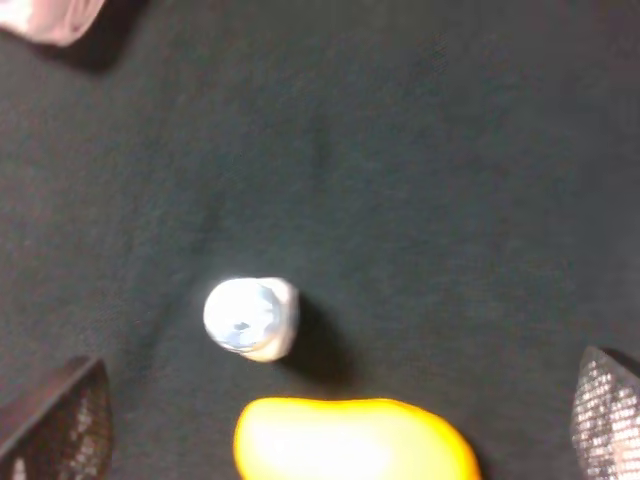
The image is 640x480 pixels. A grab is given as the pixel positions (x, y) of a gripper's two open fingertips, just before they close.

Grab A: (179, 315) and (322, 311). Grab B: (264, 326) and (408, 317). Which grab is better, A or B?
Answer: A

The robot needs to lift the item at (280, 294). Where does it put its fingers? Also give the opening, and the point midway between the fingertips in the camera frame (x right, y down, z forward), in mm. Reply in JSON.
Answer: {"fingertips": [[249, 378], [258, 259]], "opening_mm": 58, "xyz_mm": [-34, 38, 300]}

